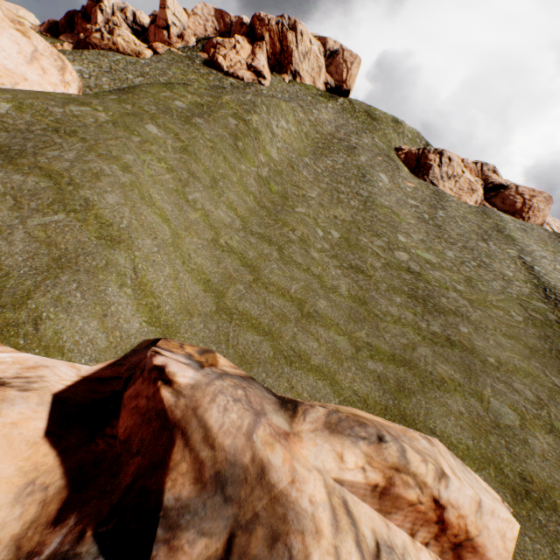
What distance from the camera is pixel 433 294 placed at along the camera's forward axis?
19047 mm

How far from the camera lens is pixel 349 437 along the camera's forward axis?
7039mm

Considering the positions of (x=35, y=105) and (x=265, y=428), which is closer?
(x=265, y=428)

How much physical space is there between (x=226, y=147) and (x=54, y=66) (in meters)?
13.8

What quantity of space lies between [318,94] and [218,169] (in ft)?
166

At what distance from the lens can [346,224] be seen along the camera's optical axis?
24359mm

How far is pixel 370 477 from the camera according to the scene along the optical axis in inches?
253

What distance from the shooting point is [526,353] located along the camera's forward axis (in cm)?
1580

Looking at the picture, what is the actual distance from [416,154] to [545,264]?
1124 inches

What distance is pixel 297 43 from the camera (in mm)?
57281

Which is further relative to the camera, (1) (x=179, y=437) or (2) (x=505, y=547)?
(2) (x=505, y=547)

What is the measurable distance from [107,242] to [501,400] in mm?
17592

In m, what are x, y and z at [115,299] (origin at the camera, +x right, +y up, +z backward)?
(-5.41, -0.65, -9.23)

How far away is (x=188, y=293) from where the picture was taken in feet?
38.1

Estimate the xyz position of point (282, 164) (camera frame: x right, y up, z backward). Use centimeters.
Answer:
(21, 1124, -2716)

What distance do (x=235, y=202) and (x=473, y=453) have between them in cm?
1763

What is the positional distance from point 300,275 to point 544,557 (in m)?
13.4

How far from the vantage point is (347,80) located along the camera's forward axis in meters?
64.1

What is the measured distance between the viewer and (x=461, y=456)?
9859 millimetres

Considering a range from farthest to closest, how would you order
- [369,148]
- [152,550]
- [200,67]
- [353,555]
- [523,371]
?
[200,67] → [369,148] → [523,371] → [353,555] → [152,550]

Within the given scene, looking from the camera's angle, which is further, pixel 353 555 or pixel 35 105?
pixel 35 105

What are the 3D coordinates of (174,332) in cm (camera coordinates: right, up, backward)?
(-378, -190, -1003)

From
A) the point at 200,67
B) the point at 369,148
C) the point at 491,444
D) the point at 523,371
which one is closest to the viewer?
the point at 491,444
